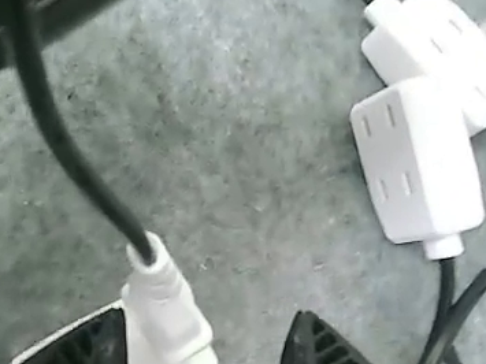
**If someone blew on the white connector at column 410, row 134 from the side facing the middle of the photo, which way would it drift in the image, left or right?
(A) left
(B) right**
(B) right

**Assuming grippers parked at each side edge of the image and the closer one picks things up, will the left gripper pick up the white connector at column 410, row 134?
(A) no
(B) yes**
(A) no

